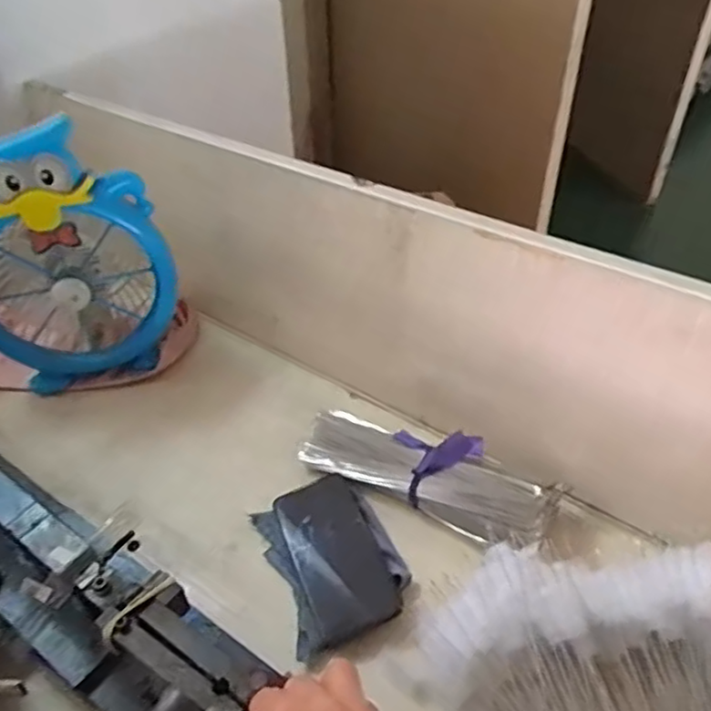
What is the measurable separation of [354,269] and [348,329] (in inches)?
2.93

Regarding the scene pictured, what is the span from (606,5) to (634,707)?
1.73 meters

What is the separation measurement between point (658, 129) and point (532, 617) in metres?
2.16

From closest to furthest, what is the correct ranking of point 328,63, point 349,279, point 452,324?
point 452,324 < point 349,279 < point 328,63

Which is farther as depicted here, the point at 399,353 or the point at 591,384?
the point at 399,353

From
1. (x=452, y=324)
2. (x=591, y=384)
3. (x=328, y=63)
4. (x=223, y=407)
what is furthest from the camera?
(x=328, y=63)

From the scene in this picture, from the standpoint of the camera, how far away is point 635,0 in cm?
178.0

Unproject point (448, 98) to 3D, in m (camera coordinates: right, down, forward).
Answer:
(0.247, -0.685, 1.793)

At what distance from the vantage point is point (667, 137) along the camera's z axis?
233.4cm

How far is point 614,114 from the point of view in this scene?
2006mm

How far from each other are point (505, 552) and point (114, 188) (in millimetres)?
557

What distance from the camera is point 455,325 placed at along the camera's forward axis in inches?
25.77

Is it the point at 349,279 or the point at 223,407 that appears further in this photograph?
the point at 223,407

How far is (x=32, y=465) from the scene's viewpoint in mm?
763

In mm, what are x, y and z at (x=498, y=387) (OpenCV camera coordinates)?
(139, 32, 654)

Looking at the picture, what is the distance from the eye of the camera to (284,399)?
0.82 m

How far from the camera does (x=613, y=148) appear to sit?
2117 mm

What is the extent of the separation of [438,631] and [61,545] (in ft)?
1.00

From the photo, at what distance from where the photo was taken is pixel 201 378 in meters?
0.85

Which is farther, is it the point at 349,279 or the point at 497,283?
the point at 349,279

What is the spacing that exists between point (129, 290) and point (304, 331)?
257 millimetres

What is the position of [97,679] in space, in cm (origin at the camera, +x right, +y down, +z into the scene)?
(-20.0, 25.1, 52.1)

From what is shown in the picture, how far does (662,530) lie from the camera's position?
614 mm
